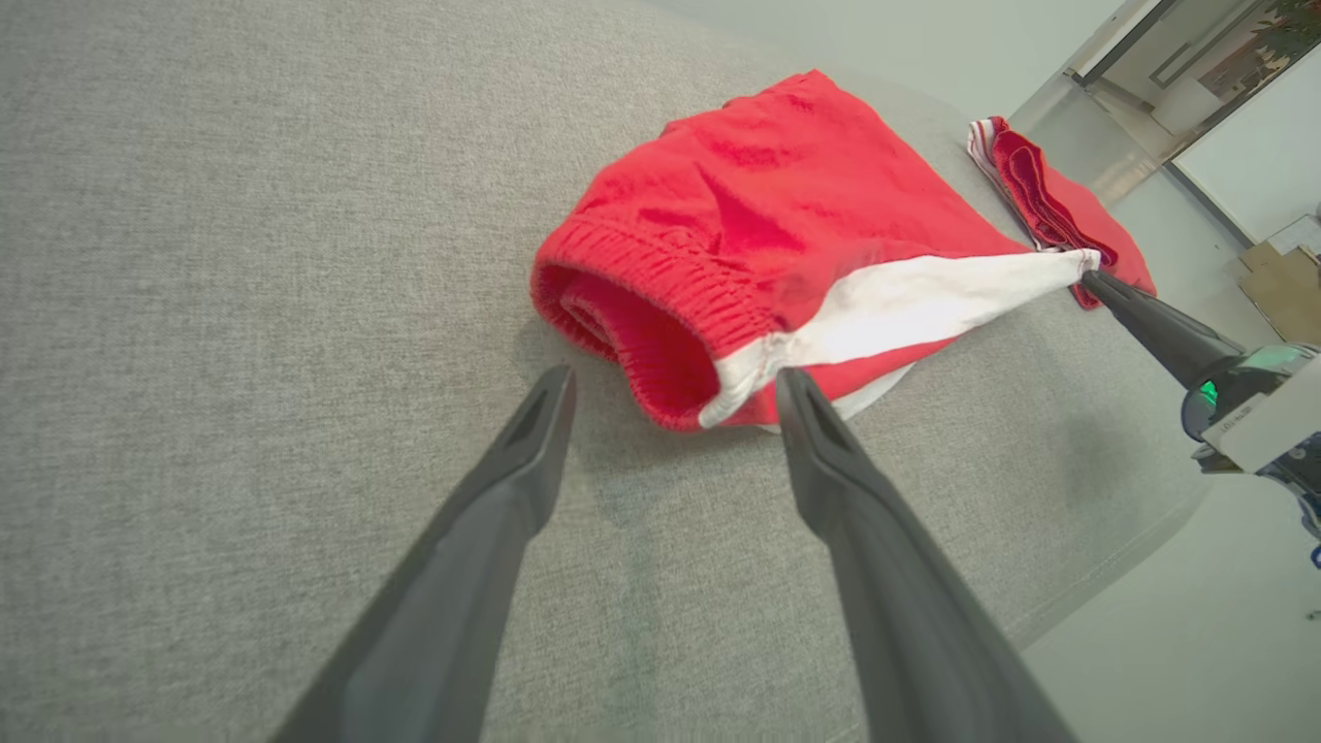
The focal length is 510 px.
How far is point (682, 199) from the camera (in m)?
0.16
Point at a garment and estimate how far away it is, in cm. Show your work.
Pixel: (768, 246)
Edges: (715, 111), (882, 392)
Size in pixels = √((882 - 715)² + (392 - 111)²) = 327 px
True size ≈ 15.1 cm
Depth = focal length × true size / size in pixels = 510 × 15.1 / 327 = 23.6 cm
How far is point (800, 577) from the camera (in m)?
0.18
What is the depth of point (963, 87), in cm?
95.1
